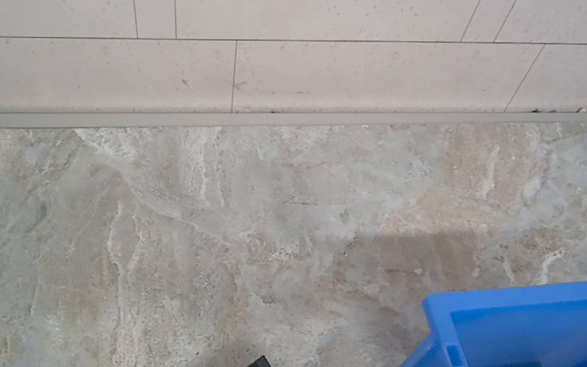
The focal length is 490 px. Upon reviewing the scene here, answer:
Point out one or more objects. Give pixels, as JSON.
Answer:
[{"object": "bin", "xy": [543, 294]}]

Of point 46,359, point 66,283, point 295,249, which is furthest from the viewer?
point 295,249

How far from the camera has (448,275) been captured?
435mm

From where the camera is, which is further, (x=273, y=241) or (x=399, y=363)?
(x=273, y=241)

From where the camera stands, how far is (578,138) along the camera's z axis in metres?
0.549

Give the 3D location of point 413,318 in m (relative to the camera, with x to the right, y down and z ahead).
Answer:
(0.096, 0.104, 0.407)

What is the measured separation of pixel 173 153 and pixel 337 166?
0.161 metres

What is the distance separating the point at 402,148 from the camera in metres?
0.512

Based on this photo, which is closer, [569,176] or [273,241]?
[273,241]

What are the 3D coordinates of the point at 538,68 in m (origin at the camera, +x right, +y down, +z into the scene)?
(0.261, -0.116, 0.551)

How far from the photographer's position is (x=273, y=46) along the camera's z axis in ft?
1.584

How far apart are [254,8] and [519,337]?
1.087 ft

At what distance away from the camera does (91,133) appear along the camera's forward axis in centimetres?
46.9

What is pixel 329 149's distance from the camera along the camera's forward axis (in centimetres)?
50.0

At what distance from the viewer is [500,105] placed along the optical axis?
23.09 inches

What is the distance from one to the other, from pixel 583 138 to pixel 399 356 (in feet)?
1.075

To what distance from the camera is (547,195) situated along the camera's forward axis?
0.500m

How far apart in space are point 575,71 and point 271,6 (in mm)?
351
